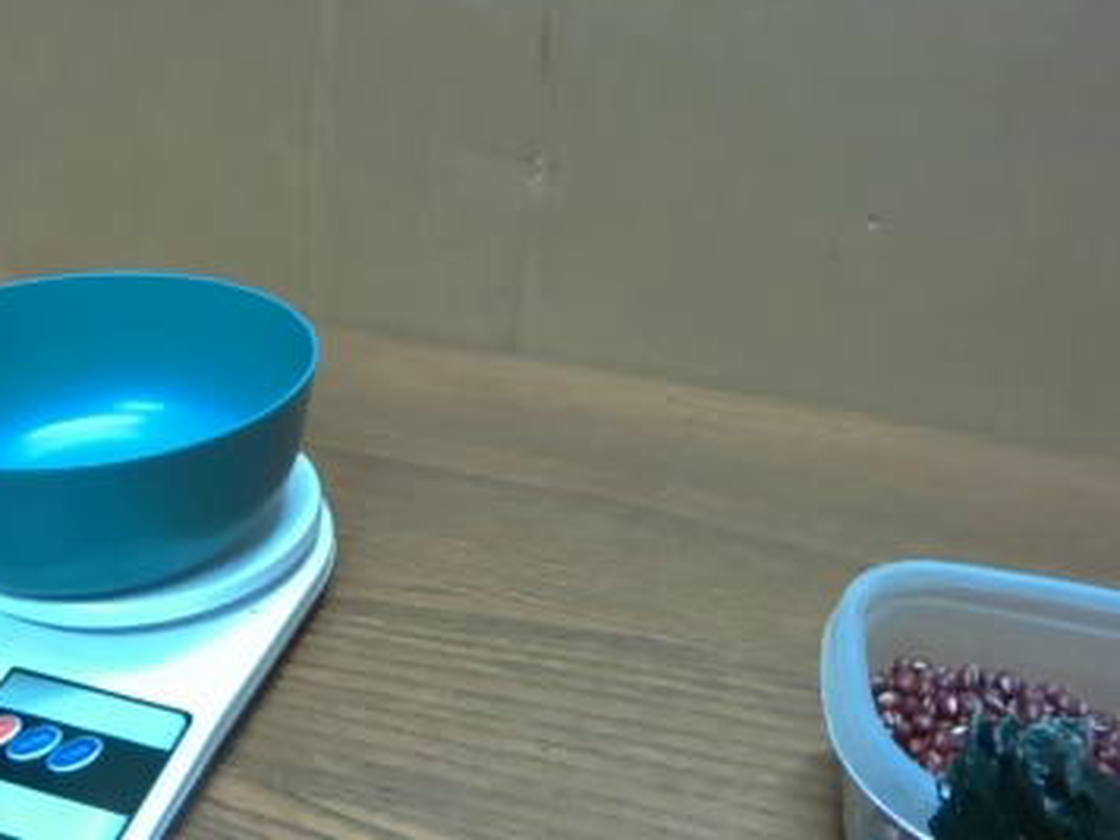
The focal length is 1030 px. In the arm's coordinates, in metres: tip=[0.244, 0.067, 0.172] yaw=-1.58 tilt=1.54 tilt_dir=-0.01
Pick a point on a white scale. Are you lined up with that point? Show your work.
White scale: at (92, 693)
Spot straight below the gripper: below the image
Gap right in the image: about -0.110 m
Gap up in the image: about 0.182 m
Image right, in the arm's axes = (cos(yaw), sin(yaw)) = (cos(-1.58), sin(-1.58)) = (-0.009, -1.000)
Image up, in the arm's axes = (-sin(yaw), cos(yaw)) = (1.000, -0.009)
Move = gap right * image right + gap up * image up = -0.110 * (-0.009, -1.000) + 0.182 * (1.000, -0.009) = (0.183, 0.108) m
New position = tip + move = (0.244, 0.067) + (0.183, 0.108) = (0.427, 0.175) m
Distance to move = sqrt(0.183^2 + 0.108^2) = 0.212 m
Lined up (within 0.02 m)? 0.212 >= 0.02, so no
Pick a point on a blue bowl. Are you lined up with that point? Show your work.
Blue bowl: at (70, 410)
Spot straight below the gripper: below the image
Gap right in the image: about -0.164 m
Gap up in the image: about 0.325 m
Image right, in the arm's axes = (cos(yaw), sin(yaw)) = (cos(-1.58), sin(-1.58)) = (-0.009, -1.000)
Image up, in the arm's axes = (-sin(yaw), cos(yaw)) = (1.000, -0.009)
Move = gap right * image right + gap up * image up = -0.164 * (-0.009, -1.000) + 0.325 * (1.000, -0.009) = (0.326, 0.161) m
New position = tip + move = (0.244, 0.067) + (0.326, 0.161) = (0.570, 0.228) m
Distance to move = sqrt(0.326^2 + 0.161^2) = 0.364 m
Lined up (within 0.02 m)? 0.364 >= 0.02, so no
